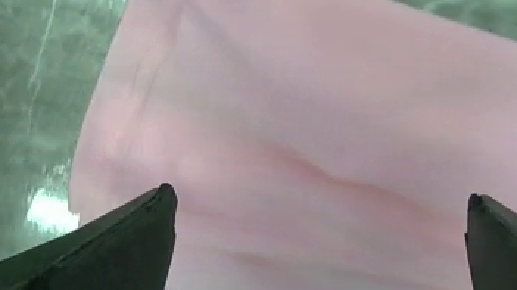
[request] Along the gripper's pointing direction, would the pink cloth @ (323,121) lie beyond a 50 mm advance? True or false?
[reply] true
